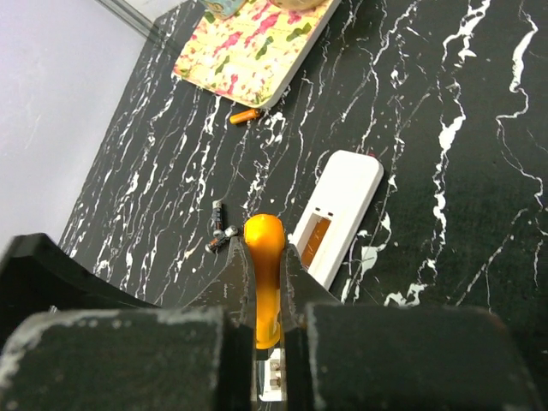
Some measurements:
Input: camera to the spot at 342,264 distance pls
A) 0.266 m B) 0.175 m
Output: A) 0.266 m
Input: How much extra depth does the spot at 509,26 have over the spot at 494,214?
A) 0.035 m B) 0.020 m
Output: A) 0.035 m
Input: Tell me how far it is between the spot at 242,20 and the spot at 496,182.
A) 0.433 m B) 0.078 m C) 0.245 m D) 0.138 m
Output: A) 0.433 m
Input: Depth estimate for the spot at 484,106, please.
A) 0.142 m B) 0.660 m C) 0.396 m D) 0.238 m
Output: D) 0.238 m
